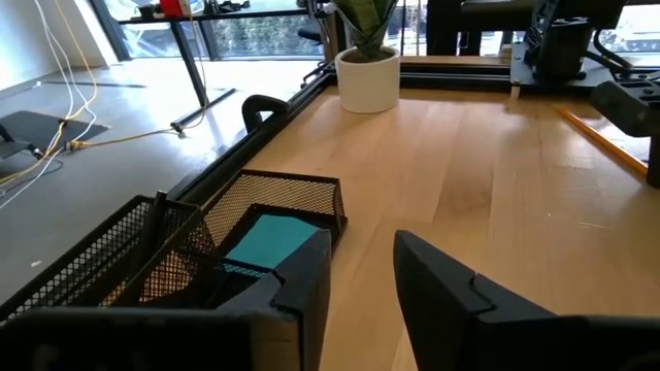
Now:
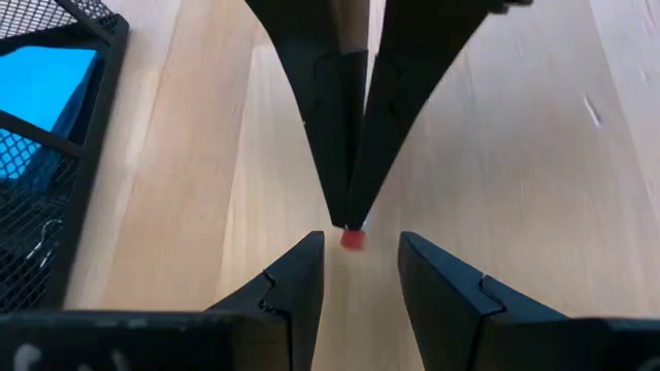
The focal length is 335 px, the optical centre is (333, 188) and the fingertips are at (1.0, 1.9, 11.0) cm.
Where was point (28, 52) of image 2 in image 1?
[292, 220]
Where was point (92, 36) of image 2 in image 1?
[333, 223]
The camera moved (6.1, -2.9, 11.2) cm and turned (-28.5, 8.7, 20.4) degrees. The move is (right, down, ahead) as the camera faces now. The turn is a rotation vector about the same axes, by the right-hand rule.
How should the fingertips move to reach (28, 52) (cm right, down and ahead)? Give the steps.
Same point in image 1: (292, 220)
Lens distortion: small
With the camera's turn undone = (292, 220) rotated by (28.5, -8.7, -20.4) degrees = (218, 72)
Shift in x = 218 - 28 = 190 px
Pixels from centre = 218 - 333 = -115 px
Depth = (focal length * move right - pixels from centre * move ahead) / shift = (335 * 6.1 - (-115) * 11.2) / 190 = (2043.5 - (-1288)) / 190 = 3331.5 / 190 = 17.5 cm
Right of the camera ≈ -16.1 cm
Down from the camera ≈ -7.2 cm
From the fingertips = (right, down, depth) - fingertips = (-16.1, -7.2, 17.5) - (1.0, 1.9, 11.0) = (-17.1, -9.1, 6.5) cm
Between the fingers? no
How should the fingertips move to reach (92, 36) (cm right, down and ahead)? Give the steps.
Same point in image 1: (333, 223)
Lens distortion: small
With the camera's turn undone = (333, 223) rotated by (28.5, -8.7, -20.4) degrees = (261, 59)
Shift in x = 261 - 92 = 169 px
Pixels from centre = 261 - 333 = -72 px
Depth = (focal length * move right - pixels from centre * move ahead) / shift = (335 * 6.1 - (-72) * 11.2) / 169 = (2043.5 - (-806.4)) / 169 = 2849.9 / 169 = 16.9 cm
Right of the camera ≈ -12.3 cm
Down from the camera ≈ -7.8 cm
From the fingertips = (right, down, depth) - fingertips = (-12.3, -7.8, 16.9) - (1.0, 1.9, 11.0) = (-13.3, -9.7, 5.9) cm
Between the fingers? no
